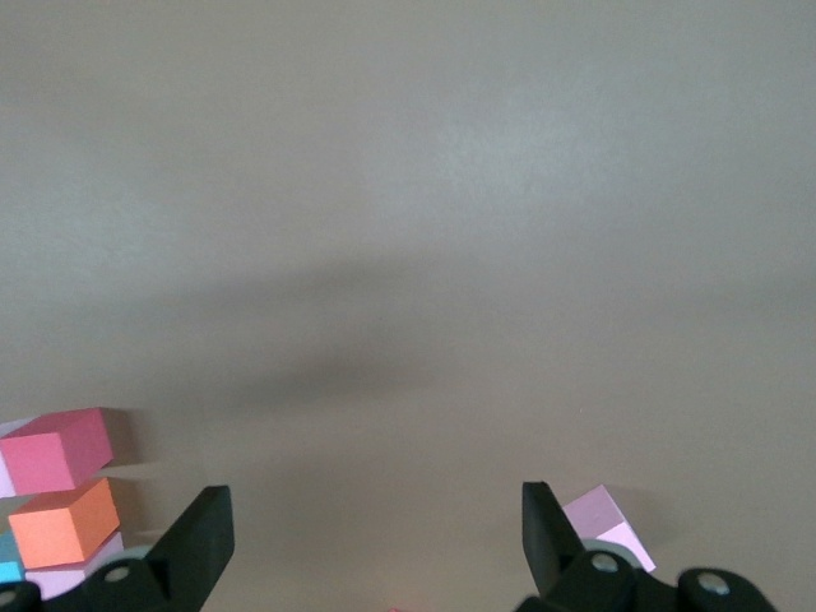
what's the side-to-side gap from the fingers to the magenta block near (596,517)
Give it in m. right by 0.195 m
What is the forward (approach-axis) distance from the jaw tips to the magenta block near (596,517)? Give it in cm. approx. 29.6 cm
